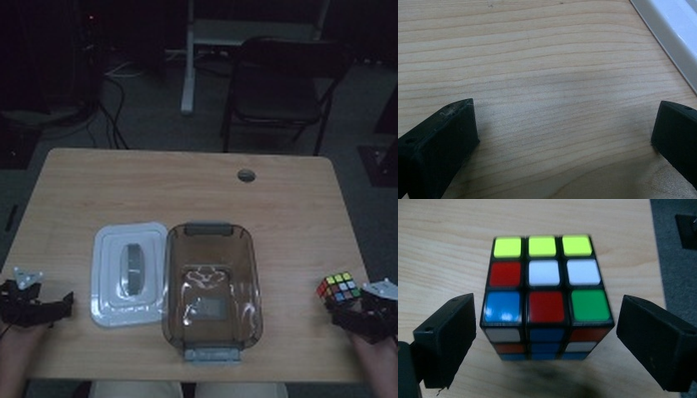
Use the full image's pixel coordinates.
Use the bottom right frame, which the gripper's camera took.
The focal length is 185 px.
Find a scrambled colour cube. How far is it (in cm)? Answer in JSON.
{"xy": [545, 296], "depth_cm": 7.5}
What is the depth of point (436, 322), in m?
0.06
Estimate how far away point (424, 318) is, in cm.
14.3
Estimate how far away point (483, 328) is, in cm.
7.0
